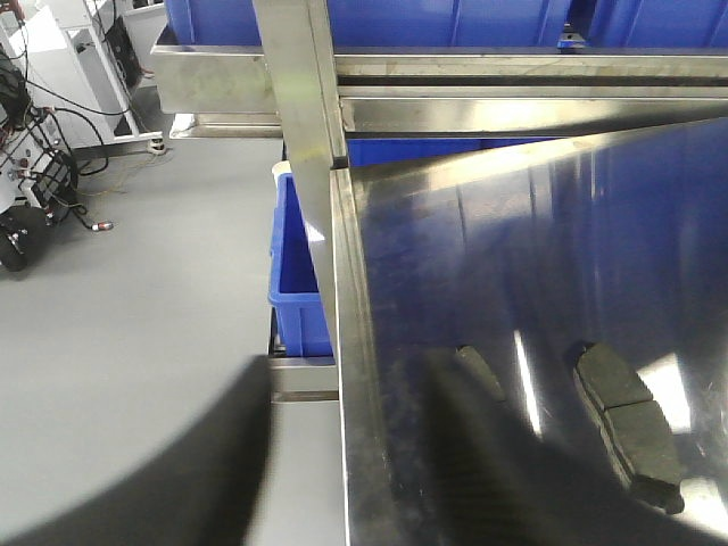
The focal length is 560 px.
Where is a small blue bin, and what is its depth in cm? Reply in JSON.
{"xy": [294, 296], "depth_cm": 85.0}
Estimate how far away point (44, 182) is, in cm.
176.7
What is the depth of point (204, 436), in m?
0.086
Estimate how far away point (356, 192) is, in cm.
56.8
